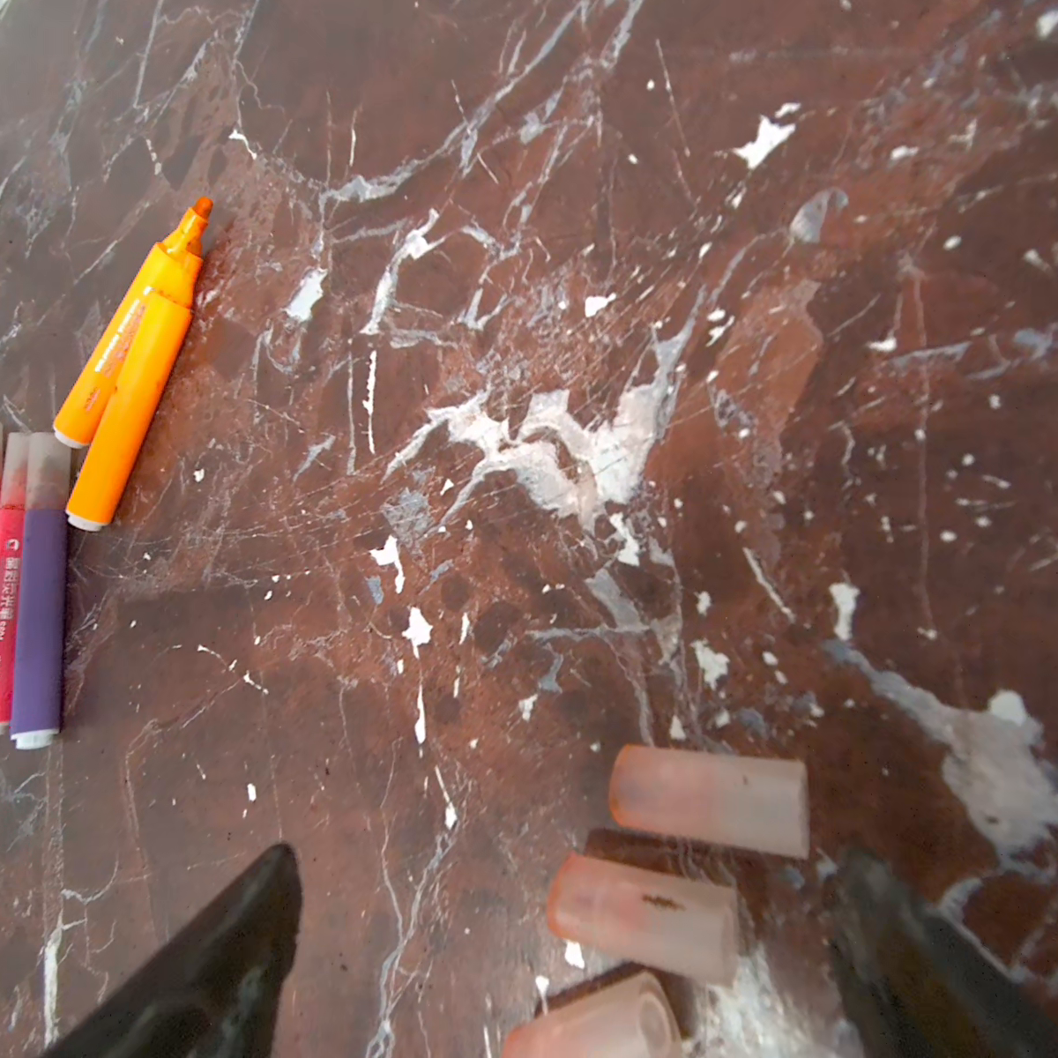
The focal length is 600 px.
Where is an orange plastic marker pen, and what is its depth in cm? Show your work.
Location: (100, 482)
Opposite edges: (81, 528), (171, 301)
Size in the image = √((171 − 81)² + (528 − 301)²) = 244 px
Actual size ≈ 9.6 cm
Depth = focal length × actual size ÷ size in the image = 600 × 9.6 ÷ 244 = 23.6 cm
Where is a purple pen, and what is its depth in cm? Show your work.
Location: (36, 711)
Opposite edges: (34, 747), (49, 436)
Size in the image = √((49 − 34)² + (747 − 436)²) = 311 px
Actual size ≈ 13.2 cm
Depth = focal length × actual size ÷ size in the image = 600 × 13.2 ÷ 311 = 25.5 cm
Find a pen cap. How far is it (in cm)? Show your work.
Location: (48, 453)
Opposite edges: (46, 509), (50, 436)
Size in the image = √((50 − 46)² + (509 − 436)²) = 73 px
Actual size ≈ 3.4 cm
Depth = focal length × actual size ÷ size in the image = 600 × 3.4 ÷ 73 = 27.9 cm
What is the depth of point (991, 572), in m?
0.10
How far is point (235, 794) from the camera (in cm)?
19.5
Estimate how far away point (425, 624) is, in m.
0.17
